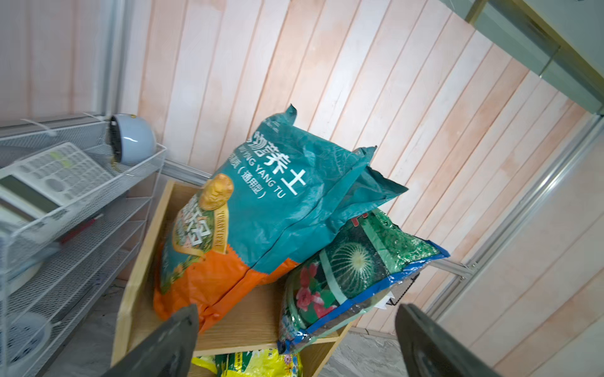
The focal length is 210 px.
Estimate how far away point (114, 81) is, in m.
0.439
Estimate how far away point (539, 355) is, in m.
0.598
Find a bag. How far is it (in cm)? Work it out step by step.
Location: (277, 200)
Opposite edges: (157, 279), (344, 149)
Apparent size = √((344 - 157)² + (279 - 149)²) = 228 px
Physical size ≈ 29.1 cm
Distance from the camera = focal length × physical size / apparent size = 210 × 29.1 / 228 = 26.8 cm
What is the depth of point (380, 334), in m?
0.833
